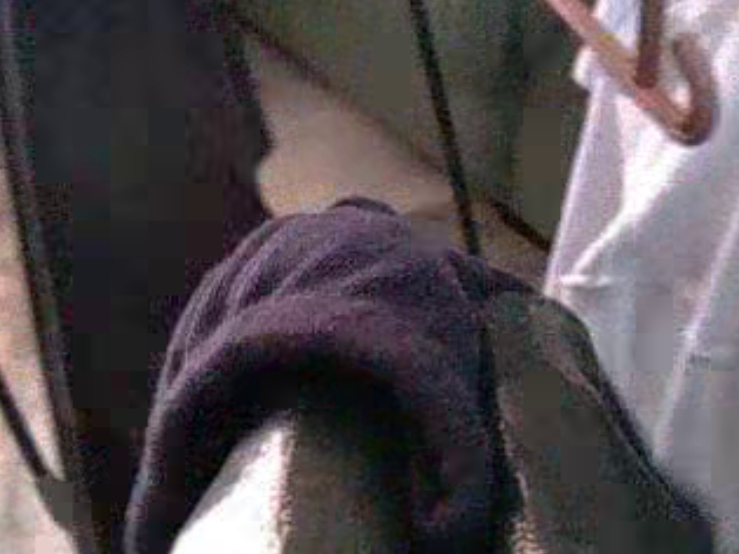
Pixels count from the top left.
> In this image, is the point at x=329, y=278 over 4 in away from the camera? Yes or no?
no
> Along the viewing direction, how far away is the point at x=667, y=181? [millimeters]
503 mm
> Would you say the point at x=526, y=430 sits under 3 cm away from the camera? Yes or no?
no
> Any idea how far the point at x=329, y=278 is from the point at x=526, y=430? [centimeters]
2.1 cm
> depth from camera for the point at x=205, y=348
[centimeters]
6.9 cm
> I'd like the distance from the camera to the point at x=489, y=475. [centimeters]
6.3 cm
